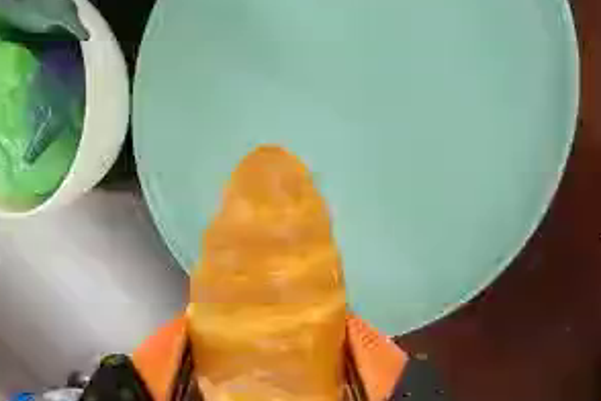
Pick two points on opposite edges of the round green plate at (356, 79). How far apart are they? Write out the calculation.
True size ≈ 24.6 cm
Edge pixels: (153, 15), (570, 148)
Apparent size = √((570 - 153)² + (148 - 15)²) = 438 px
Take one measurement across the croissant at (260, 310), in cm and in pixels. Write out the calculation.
True size ≈ 5.5 cm
Edge pixels: (189, 305), (344, 316)
Apparent size = √((344 - 189)² + (316 - 305)²) = 155 px
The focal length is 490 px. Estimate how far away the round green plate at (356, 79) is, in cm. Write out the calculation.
Depth = focal length · true size / apparent size = 490 · 24.6 / 438 = 27.5 cm
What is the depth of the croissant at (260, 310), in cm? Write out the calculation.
Depth = focal length · true size / apparent size = 490 · 5.5 / 155 = 17.4 cm
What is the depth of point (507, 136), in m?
0.23
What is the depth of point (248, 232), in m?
0.16
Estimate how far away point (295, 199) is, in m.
0.16
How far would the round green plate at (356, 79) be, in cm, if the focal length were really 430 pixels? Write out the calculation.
Depth = focal length · true size / apparent size = 430 · 24.6 / 438 = 24.2 cm
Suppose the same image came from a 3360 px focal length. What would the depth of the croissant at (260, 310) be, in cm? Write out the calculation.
Depth = focal length · true size / apparent size = 3360 · 5.5 / 155 = 119.2 cm
